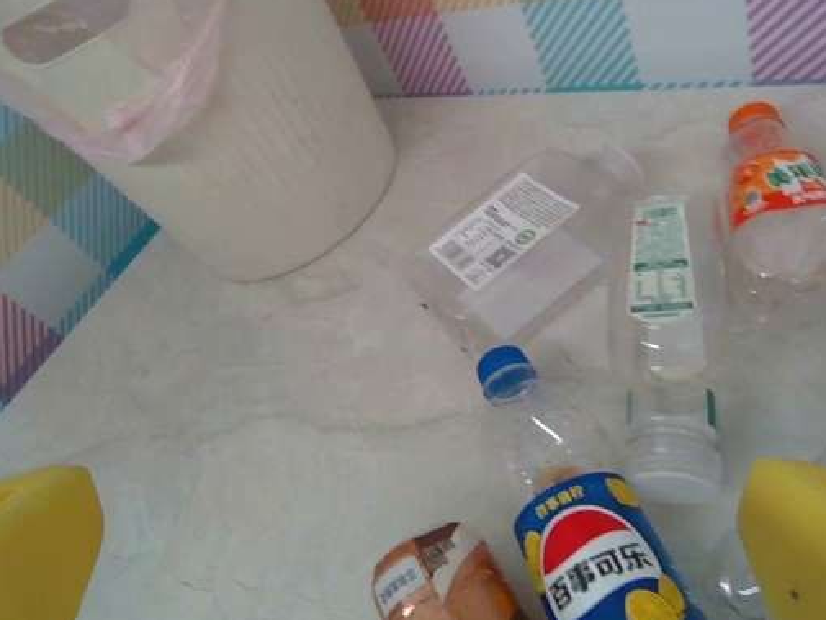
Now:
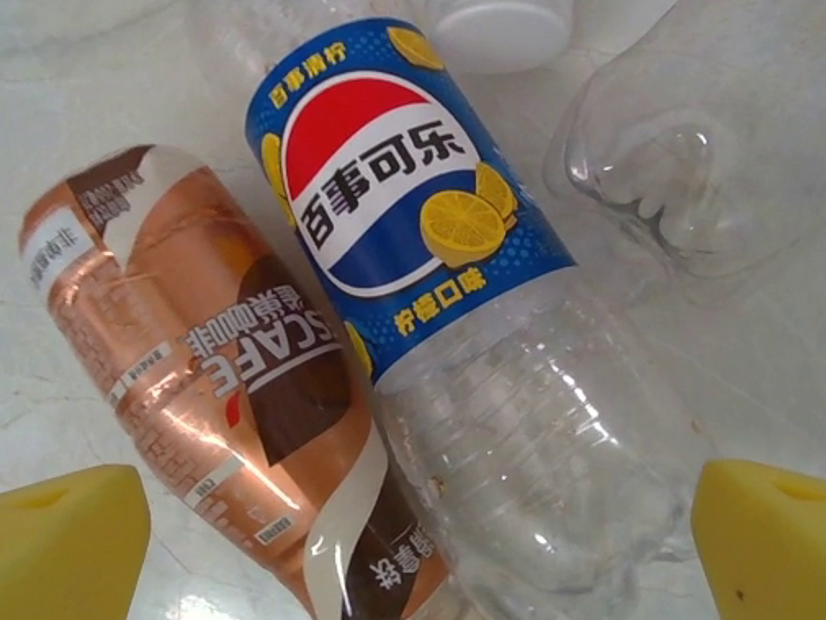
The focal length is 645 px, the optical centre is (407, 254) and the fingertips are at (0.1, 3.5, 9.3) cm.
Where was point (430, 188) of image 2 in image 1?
[632, 586]
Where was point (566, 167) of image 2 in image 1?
[717, 583]
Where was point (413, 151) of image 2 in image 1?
[621, 560]
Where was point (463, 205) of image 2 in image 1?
[651, 600]
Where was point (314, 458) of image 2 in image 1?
out of view
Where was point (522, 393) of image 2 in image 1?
out of view
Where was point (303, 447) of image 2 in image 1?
out of view
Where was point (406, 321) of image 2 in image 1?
out of view
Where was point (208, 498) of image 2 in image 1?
out of view
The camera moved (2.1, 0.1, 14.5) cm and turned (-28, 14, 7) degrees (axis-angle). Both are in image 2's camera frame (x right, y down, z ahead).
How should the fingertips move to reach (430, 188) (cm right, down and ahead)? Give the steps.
In image 1: (632, 586)
Lens distortion: small
With the camera's turn undone = (632, 586) rotated by (28, -14, -7) degrees = (465, 222)
Shift in x = 465 - 430 = 35 px
Pixels from centre = 465 - 407 = 58 px
Depth = (focal length * move right - pixels from centre * move ahead) / shift = (645 * 2.1 - 58 * 14.5) / 35 = (1354.5 - 841) / 35 = 513.5 / 35 = 14.7 cm
Right of the camera = (x - centre x) * depth / focal length = (430 - 407) * 14.7 / 645 = 0.5 cm
Down from the camera = (y - centre y) * depth / focal length = (188 - 254) * 14.7 / 645 = -1.5 cm
Offset = (right, down, depth) - fingertips = (0.5, -1.5, 14.7) - (0.1, 3.5, 9.3) = (0.4, -5.0, 5.4) cm
Between the fingers? no
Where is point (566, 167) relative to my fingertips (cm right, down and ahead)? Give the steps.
In image 1: (717, 583)
Lens distortion: too large to triangulate
Depth ≈ 14.5 cm
Right of the camera = (x - centre x) * depth / focal length = (566 - 407) * 14.5 / 645 = 3.6 cm
Down from the camera = (y - centre y) * depth / focal length = (167 - 254) * 14.5 / 645 = -2.0 cm
Offset = (right, down, depth) - fingertips = (3.6, -2.0, 14.5) - (0.1, 3.5, 9.3) = (3.5, -5.5, 5.2) cm
Between the fingers? no
